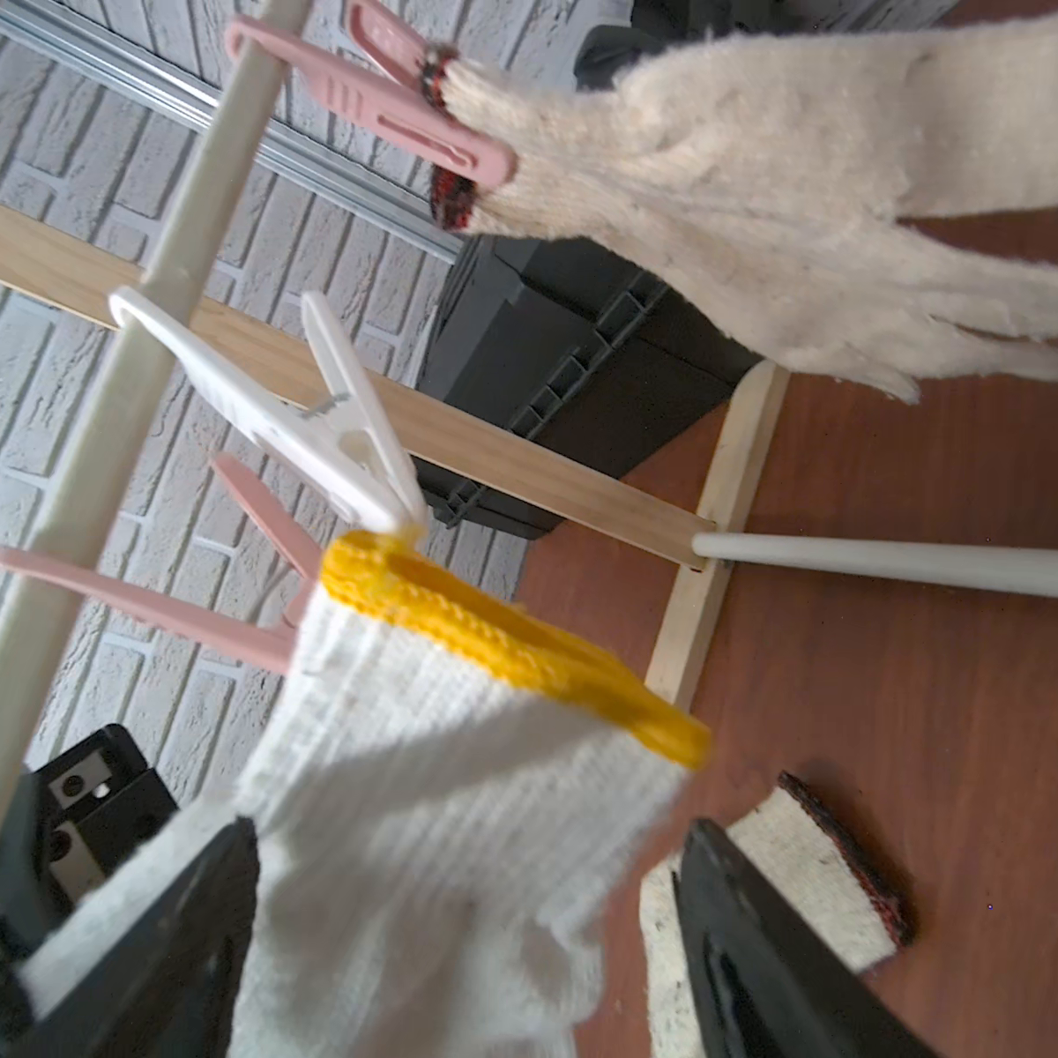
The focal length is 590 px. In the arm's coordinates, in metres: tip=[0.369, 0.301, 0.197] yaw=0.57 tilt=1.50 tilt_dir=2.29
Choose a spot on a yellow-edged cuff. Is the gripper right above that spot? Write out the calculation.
Yellow-edged cuff: at (458, 733)
Where the gripper would land: (473, 857)
Gap right in the image: about 0.017 m (as if seen from straight overhead; perspective puts the point's pixel left of the landing spot)
Gap up in the image: about 0.007 m
Image right, in the arm's axes = (cos(yaw), sin(yaw)) = (cos(0.57), sin(0.57)) = (0.842, 0.540)
Image up, in the arm's axes = (-sin(yaw), cos(yaw)) = (-0.540, 0.842)
Move = gap right * image right + gap up * image up = 0.017 * (0.842, 0.540) + 0.007 * (-0.540, 0.842) = (0.011, 0.015) m
New position = tip + move = (0.369, 0.301) + (0.011, 0.015) = (0.380, 0.316) m
Distance to move = sqrt(0.011^2 + 0.015^2) = 0.019 m
Lined up (within 0.02 m)? 0.019 < 0.02, so yes
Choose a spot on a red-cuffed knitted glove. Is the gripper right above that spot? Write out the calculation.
Red-cuffed knitted glove: at (752, 184)
Where the gripper would land: (473, 857)
Gap right in the image: about 0.094 m
Gap up in the image: about 0.099 m
Image right, in the arm's axes = (cos(yaw), sin(yaw)) = (cos(0.57), sin(0.57)) = (0.842, 0.540)
Image up, in the arm's axes = (-sin(yaw), cos(yaw)) = (-0.540, 0.842)
Move = gap right * image right + gap up * image up = 0.094 * (0.842, 0.540) + 0.099 * (-0.540, 0.842) = (0.026, 0.134) m
New position = tip + move = (0.369, 0.301) + (0.026, 0.134) = (0.395, 0.435) m
Distance to move = sqrt(0.026^2 + 0.134^2) = 0.136 m
Lined up (within 0.02 m)? 0.136 >= 0.02, so no
